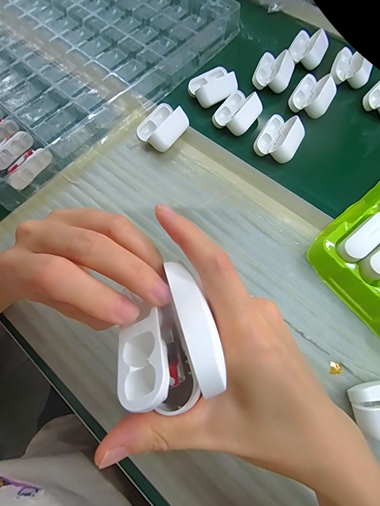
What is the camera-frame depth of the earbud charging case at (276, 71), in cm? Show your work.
Edges: (281, 51), (281, 92)
Actual span across the line of sight ~ 6.2 cm
Apparent span = 92 - 51 = 41 px
Focal length ~ 240 px
Distance = focal length * actual span / apparent span = 240 * 6.2 / 41 = 36.3 cm
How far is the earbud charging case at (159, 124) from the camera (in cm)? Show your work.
Edges: (144, 142), (180, 106)
Actual span across the line of sight ~ 6.9 cm
Apparent span = sqrt((180 - 144)**2 + (142 - 106)**2) = 51 px
Distance = focal length * actual span / apparent span = 240 * 6.9 / 51 = 32.5 cm
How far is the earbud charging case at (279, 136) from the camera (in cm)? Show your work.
Edges: (297, 116), (273, 159)
Actual span across the line of sight ~ 6.7 cm
Apparent span = sqrt((297 - 273)**2 + (159 - 116)**2) = 49 px
Distance = focal length * actual span / apparent span = 240 * 6.7 / 49 = 32.8 cm
